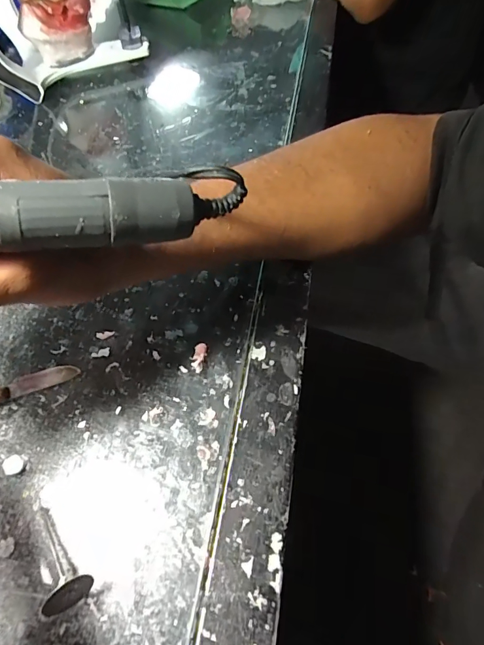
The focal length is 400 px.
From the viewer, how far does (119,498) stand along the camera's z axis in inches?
8.50

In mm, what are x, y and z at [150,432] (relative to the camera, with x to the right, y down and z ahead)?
(-51, 58, 231)

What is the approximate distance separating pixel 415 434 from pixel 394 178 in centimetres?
29.1

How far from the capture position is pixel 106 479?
0.220 metres

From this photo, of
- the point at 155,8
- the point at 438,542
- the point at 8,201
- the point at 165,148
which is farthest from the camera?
the point at 155,8

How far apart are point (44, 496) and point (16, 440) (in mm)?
36

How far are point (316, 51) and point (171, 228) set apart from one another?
1.378 feet

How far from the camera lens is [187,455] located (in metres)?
0.225

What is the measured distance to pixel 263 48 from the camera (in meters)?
0.453

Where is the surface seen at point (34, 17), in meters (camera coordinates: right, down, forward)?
(-0.219, -0.322, 0.367)

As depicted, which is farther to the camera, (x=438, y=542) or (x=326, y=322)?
(x=326, y=322)

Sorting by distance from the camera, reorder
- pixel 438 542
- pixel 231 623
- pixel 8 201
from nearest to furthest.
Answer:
pixel 8 201, pixel 231 623, pixel 438 542

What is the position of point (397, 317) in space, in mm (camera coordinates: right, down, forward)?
(419, -27, 1140)

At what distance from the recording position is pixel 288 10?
1.776ft

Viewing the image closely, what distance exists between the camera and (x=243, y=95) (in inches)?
16.04

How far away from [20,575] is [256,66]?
0.497 metres

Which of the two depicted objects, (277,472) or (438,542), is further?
(438,542)

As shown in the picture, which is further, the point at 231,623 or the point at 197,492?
the point at 197,492

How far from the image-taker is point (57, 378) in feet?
0.793

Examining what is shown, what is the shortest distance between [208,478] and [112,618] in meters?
0.068

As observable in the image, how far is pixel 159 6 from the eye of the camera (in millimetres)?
559

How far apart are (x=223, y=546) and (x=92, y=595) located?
6.1 centimetres

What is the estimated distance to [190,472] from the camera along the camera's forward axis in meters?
0.221
